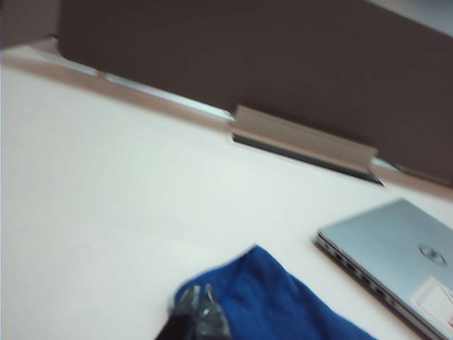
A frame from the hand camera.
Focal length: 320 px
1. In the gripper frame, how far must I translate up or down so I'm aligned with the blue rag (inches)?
7.2 inches down
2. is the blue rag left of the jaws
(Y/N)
N
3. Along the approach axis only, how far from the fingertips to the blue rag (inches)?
5.7 inches
